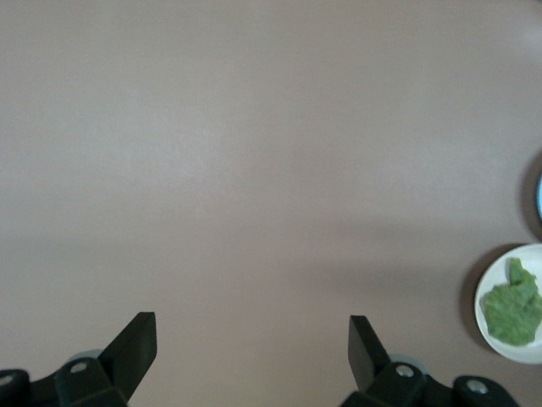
Prompt: What's the distance from my viewpoint to the surface at (306, 243) in mm? Roughly is fine. Reply in plain English.
Response: The surface at (306, 243) sits about 548 mm away.

Prompt: What's the distance from my viewpoint to the surface at (217, 308) in mm? Roughly is fine. Reply in plain English.
Response: The surface at (217, 308) sits about 556 mm away.

Prompt: What's the distance from my viewpoint to the surface at (75, 320) in mm? Roughly is fine. Reply in plain English.
Response: The surface at (75, 320) sits about 559 mm away.

Prompt: What's the distance from my viewpoint to the surface at (132, 175) in mm? Roughly is fine. Reply in plain English.
Response: The surface at (132, 175) sits about 539 mm away.

Prompt: What's the distance from my viewpoint to the surface at (499, 287) in mm? Roughly is fine. Reply in plain English.
Response: The surface at (499, 287) sits about 540 mm away.

Prompt: What's the distance from my viewpoint to the surface at (263, 181) in mm? Roughly is fine. Reply in plain English.
Response: The surface at (263, 181) sits about 540 mm away.

Prompt: What's the distance from my viewpoint to the surface at (351, 194) in mm? Roughly is fine. Reply in plain English.
Response: I'd estimate 541 mm.

